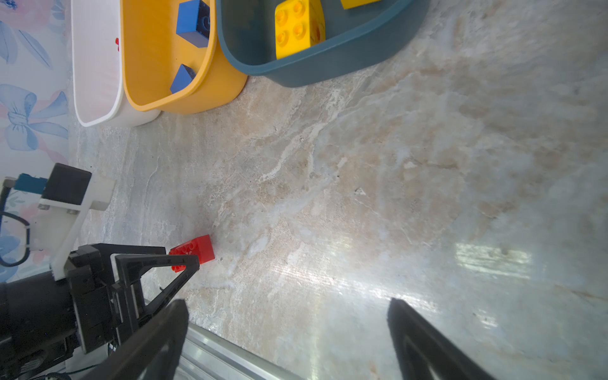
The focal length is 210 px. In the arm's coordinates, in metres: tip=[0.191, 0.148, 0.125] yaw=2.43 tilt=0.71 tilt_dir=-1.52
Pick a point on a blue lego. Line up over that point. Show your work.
Blue lego: at (199, 13)
Where the gripper would land: (350, 250)
Gap right in the picture ≈ -0.152 m
Gap up in the picture ≈ 0.237 m
Picture right, in the arm's axes = (cos(yaw), sin(yaw)) = (cos(2.43), sin(2.43)) = (-0.757, 0.653)
Picture up, in the arm's axes = (-sin(yaw), cos(yaw)) = (-0.653, -0.757)
Move = gap right × picture right + gap up × picture up = -0.152 × (-0.757, 0.653) + 0.237 × (-0.653, -0.757) = (-0.040, -0.279) m
Target = tip + move = (0.191, 0.148) + (-0.040, -0.279) = (0.151, -0.131) m
Distance to move = √((-0.040)² + (-0.279)²) = 0.282 m
Lined up to begin with (within 0.02 m)? 0.282 ≥ 0.02, so no
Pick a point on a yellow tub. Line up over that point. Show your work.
Yellow tub: at (155, 50)
Where the gripper would land: (350, 250)
Gap right in the picture ≈ -0.249 m
Gap up in the picture ≈ 0.232 m
Picture right, in the arm's axes = (cos(yaw), sin(yaw)) = (cos(2.43), sin(2.43)) = (-0.757, 0.653)
Picture up, in the arm's axes = (-sin(yaw), cos(yaw)) = (-0.653, -0.757)
Move = gap right × picture right + gap up × picture up = -0.249 × (-0.757, 0.653) + 0.232 × (-0.653, -0.757) = (0.037, -0.338) m
Target = tip + move = (0.191, 0.148) + (0.037, -0.338) = (0.228, -0.190) m
Distance to move = √(0.037² + (-0.338)²) = 0.340 m
Lined up to begin with (within 0.02 m)? 0.340 ≥ 0.02, so no
